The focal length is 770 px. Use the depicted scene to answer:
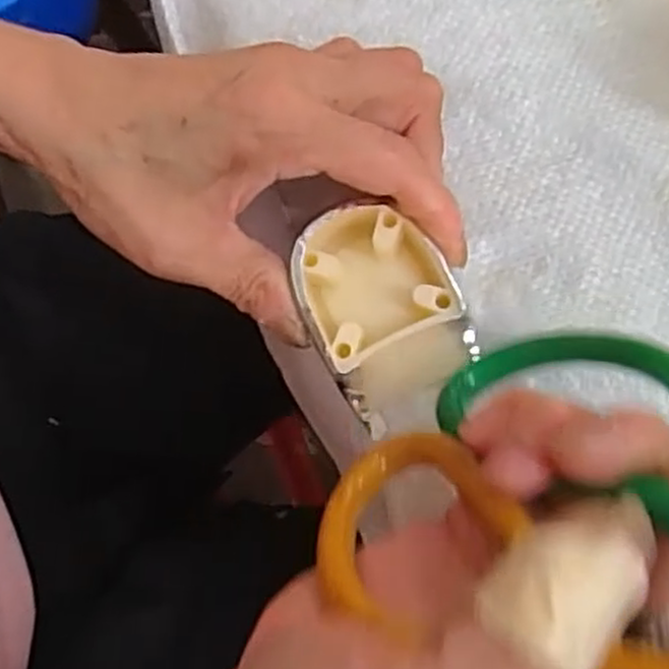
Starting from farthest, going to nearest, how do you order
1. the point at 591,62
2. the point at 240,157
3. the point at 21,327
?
the point at 21,327, the point at 591,62, the point at 240,157

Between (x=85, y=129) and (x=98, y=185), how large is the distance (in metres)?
0.015

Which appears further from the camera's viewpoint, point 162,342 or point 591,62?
point 162,342

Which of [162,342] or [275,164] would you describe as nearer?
[275,164]

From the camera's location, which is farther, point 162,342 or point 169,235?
point 162,342

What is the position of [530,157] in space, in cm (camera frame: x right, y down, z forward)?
(6.8, -6.2, 26.2)

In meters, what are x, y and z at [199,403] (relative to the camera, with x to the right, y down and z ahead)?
(-0.065, 0.033, 0.381)

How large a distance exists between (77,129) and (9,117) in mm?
22

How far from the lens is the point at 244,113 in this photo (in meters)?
0.208

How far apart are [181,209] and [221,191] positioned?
12 millimetres

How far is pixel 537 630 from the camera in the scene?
12.1 centimetres

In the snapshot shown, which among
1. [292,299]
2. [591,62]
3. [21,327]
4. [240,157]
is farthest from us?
[21,327]

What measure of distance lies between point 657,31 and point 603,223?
82mm

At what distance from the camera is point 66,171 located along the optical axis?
22.6 centimetres

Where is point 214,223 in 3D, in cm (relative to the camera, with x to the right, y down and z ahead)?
(-3.4, -3.2, 22.6)

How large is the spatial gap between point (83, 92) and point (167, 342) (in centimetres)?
19.2

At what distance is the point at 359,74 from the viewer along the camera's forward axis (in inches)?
9.07

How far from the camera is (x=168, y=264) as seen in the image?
230 mm

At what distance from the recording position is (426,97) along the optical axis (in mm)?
228

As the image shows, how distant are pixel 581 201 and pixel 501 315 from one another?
0.165ft

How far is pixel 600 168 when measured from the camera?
10.17 inches

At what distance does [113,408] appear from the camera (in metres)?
0.370

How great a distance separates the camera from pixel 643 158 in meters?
0.257
